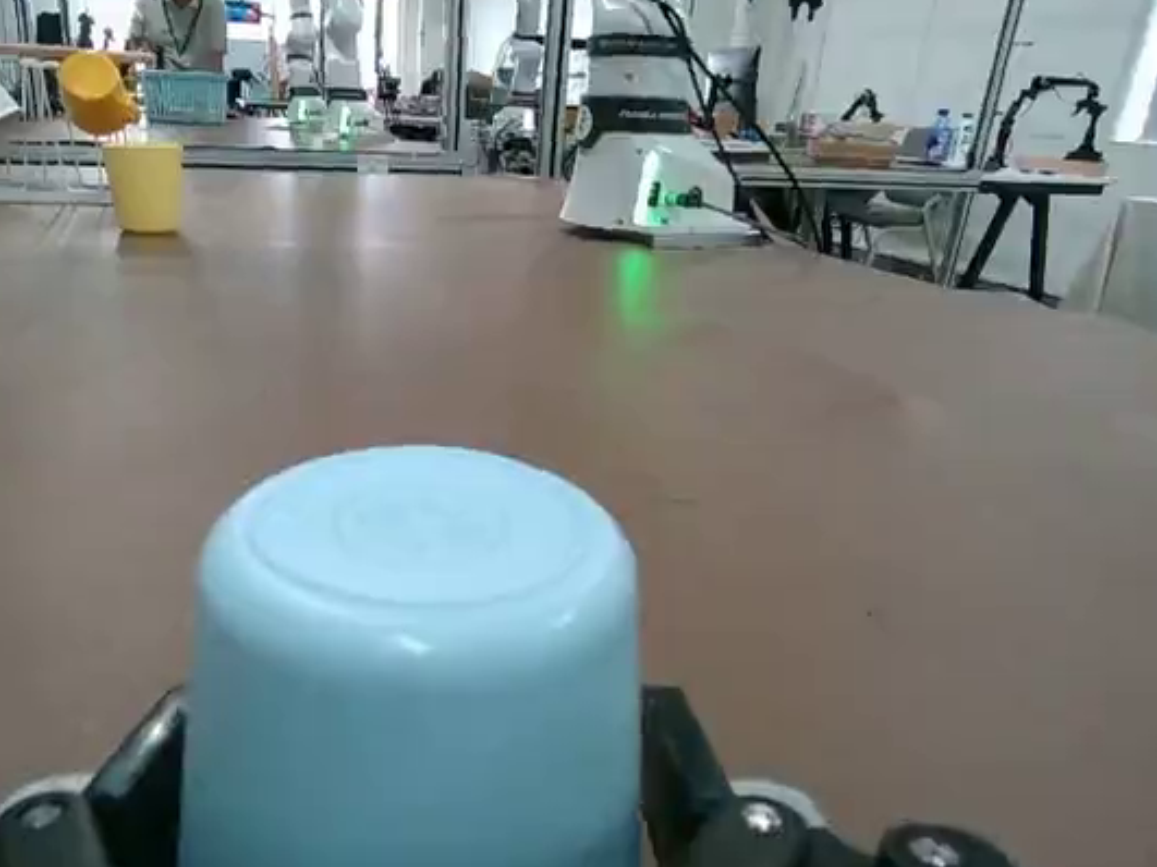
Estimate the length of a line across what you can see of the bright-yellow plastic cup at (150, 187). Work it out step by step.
True span ≈ 6.6 cm
Edges: (110, 187), (181, 187)
Span in pixels = 181 − 110 = 71 px
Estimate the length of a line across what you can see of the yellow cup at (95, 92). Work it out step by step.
True span ≈ 7.2 cm
Edges: (67, 108), (121, 79)
Span in pixels = √((121 − 67)² + (108 − 79)²) = 61 px
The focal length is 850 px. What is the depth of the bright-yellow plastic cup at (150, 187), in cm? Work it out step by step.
Distance = focal length × true span ÷ span in pixels = 850 × 6.6 ÷ 71 = 79.0 cm
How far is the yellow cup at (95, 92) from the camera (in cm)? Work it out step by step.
Distance = focal length × true span ÷ span in pixels = 850 × 7.2 ÷ 61 = 100.3 cm
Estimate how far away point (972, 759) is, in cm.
19.7
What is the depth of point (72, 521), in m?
0.28
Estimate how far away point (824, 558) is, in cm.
28.3
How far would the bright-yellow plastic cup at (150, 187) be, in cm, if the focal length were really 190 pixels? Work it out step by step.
Distance = focal length × true span ÷ span in pixels = 190 × 6.6 ÷ 71 = 17.7 cm
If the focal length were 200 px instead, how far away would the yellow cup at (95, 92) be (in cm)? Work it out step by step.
Distance = focal length × true span ÷ span in pixels = 200 × 7.2 ÷ 61 = 23.6 cm
